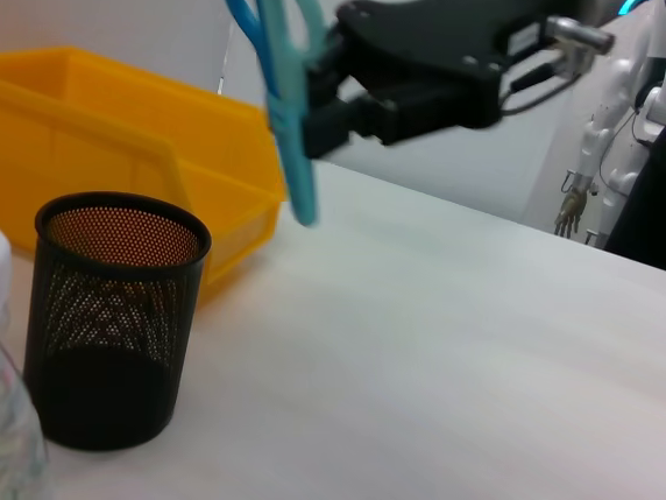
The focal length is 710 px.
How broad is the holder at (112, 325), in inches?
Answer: 2.9 inches
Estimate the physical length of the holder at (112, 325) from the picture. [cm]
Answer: 12.9 centimetres
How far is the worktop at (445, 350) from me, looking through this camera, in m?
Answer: 0.517 metres
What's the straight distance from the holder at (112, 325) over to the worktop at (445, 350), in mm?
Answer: 278 millimetres
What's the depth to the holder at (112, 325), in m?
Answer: 0.324 metres
